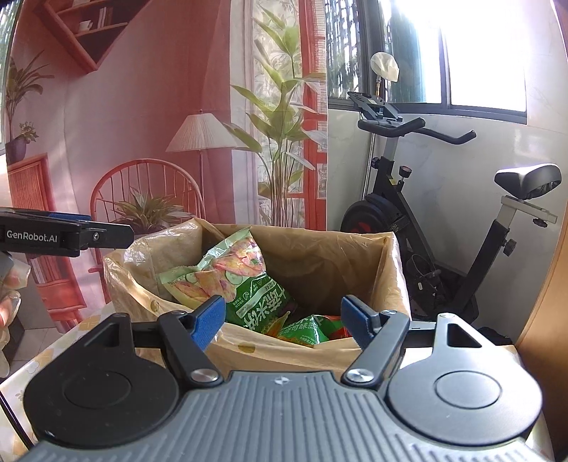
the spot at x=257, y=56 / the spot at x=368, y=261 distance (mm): 809
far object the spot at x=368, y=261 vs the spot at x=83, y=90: spot at x=83, y=90
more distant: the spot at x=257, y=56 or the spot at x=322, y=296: spot at x=257, y=56
